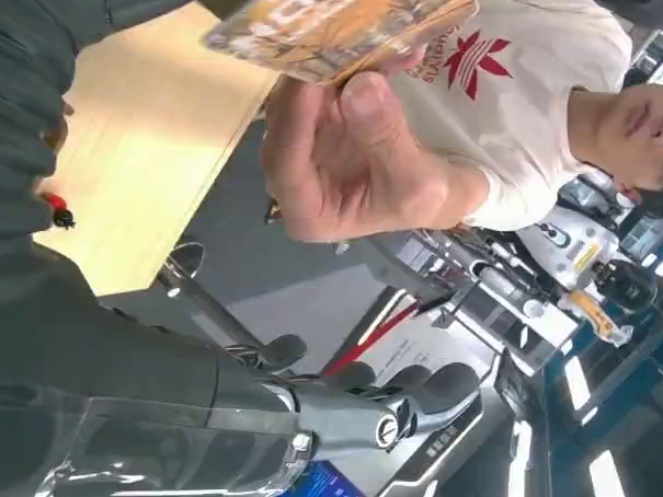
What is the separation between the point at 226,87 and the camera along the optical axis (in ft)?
1.808

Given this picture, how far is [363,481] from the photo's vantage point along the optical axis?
518.8cm

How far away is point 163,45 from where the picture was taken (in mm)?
443

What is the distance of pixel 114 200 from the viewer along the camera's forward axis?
1.745 ft

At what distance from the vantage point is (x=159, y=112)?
497 mm

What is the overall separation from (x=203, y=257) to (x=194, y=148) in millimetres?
1848

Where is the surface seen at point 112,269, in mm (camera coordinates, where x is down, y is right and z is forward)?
(27, -273, 615)

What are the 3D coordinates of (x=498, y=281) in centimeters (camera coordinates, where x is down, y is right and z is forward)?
(13.9, 69.5, 192.1)

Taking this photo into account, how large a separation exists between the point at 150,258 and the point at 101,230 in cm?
13.2

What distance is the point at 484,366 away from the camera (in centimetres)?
518.5

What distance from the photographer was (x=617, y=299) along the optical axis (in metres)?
1.793

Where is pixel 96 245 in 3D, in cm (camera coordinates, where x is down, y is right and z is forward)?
(-0.3, -26.4, 55.8)

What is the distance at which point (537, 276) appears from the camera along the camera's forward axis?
6.233 ft

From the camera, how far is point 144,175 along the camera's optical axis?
544 mm

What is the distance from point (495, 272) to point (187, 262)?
55.59 inches

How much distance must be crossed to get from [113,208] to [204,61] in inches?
7.43
